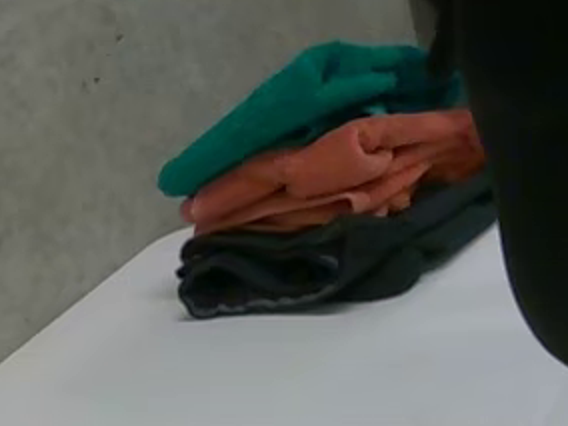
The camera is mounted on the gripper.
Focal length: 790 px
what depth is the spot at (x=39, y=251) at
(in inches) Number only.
32.5
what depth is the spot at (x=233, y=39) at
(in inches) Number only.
46.4
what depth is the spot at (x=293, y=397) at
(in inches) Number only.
20.0
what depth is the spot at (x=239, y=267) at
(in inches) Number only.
24.9
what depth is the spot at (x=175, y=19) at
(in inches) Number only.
42.2
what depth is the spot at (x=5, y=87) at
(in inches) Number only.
32.2
